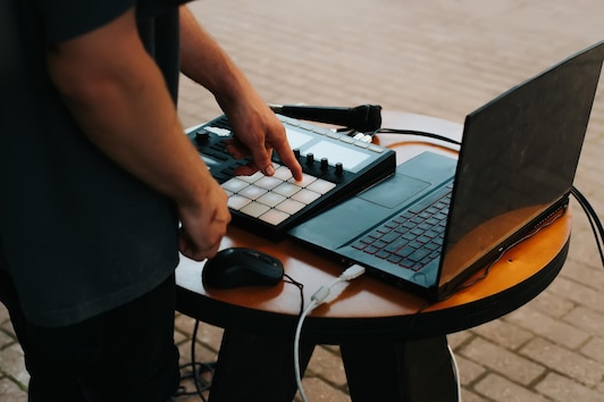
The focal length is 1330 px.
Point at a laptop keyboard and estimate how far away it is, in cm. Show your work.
Location: (411, 234)
Endpoints: (375, 256), (450, 202)
Size in pixels = √((450 − 375)² + (256 − 202)²) = 92 px
Physical size ≈ 13.5 cm
Depth = focal length × physical size / size in pixels = 1330 × 13.5 / 92 = 195.2 cm
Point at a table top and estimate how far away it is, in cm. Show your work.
Location: (370, 292)
Endpoints: (179, 306), (568, 244)
Size in pixels = √((568 − 179)² + (306 − 244)²) = 394 px
Physical size ≈ 55.1 cm
Depth = focal length × physical size / size in pixels = 1330 × 55.1 / 394 = 186.0 cm
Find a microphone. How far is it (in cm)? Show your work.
Location: (336, 115)
Endpoints: (268, 106), (380, 119)
Size in pixels = √((380 − 268)² + (119 − 106)²) = 113 px
Physical size ≈ 20.2 cm
Depth = focal length × physical size / size in pixels = 1330 × 20.2 / 113 = 237.8 cm
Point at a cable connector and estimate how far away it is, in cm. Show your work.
Location: (327, 289)
Endpoints: (311, 302), (361, 266)
Size in pixels = √((361 − 311)² + (302 − 266)²) = 62 px
Physical size ≈ 8.5 cm
Depth = focal length × physical size / size in pixels = 1330 × 8.5 / 62 = 182.3 cm
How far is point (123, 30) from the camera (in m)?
1.535
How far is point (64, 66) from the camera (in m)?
1.535
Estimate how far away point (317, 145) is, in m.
2.187
